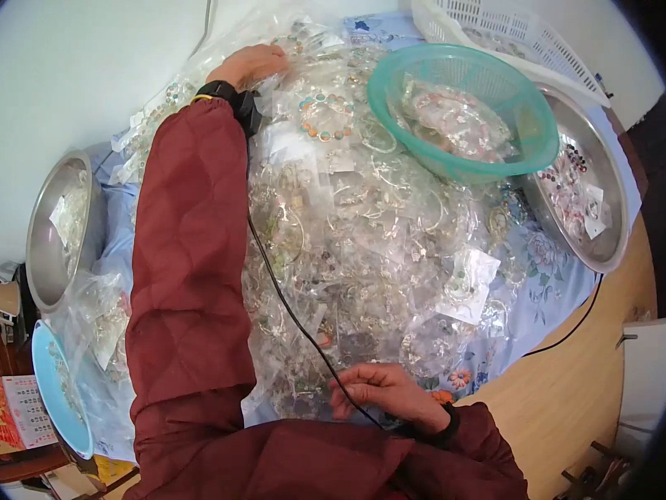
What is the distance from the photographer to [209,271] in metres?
0.166

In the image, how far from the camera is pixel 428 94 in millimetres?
295

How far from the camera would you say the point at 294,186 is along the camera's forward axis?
252 millimetres

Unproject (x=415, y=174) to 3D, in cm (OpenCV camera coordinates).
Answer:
(9.3, -8.4, 26.8)

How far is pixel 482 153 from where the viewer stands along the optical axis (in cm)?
24.6

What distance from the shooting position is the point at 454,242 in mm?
291

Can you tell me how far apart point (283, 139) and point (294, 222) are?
10.6 cm

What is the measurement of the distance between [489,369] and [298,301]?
30.8 cm

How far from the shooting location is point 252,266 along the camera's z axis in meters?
0.278

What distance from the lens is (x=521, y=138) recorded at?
0.832 feet

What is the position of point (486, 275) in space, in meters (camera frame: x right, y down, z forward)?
(0.214, 0.034, 0.306)

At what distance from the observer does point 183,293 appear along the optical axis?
0.147m

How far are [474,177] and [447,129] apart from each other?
68 mm

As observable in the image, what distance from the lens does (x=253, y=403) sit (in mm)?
316

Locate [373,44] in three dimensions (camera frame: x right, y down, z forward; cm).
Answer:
(9.7, -42.6, 39.9)

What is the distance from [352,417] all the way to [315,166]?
0.304m
